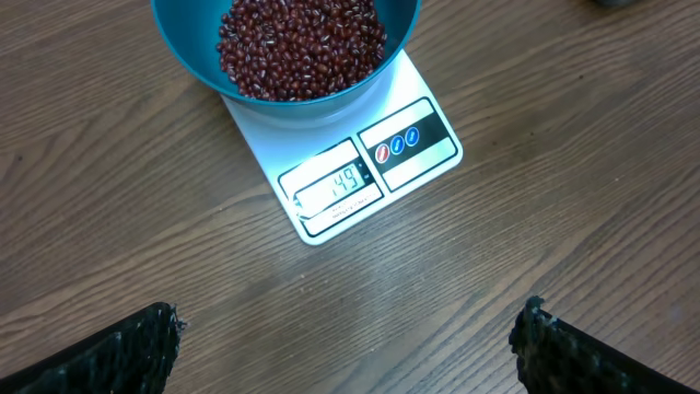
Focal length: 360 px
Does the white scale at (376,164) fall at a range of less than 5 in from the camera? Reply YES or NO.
NO
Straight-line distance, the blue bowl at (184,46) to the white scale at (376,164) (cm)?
16 cm
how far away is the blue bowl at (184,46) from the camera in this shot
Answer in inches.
9 in
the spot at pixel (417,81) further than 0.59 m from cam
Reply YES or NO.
NO
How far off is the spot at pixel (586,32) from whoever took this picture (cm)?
34 cm
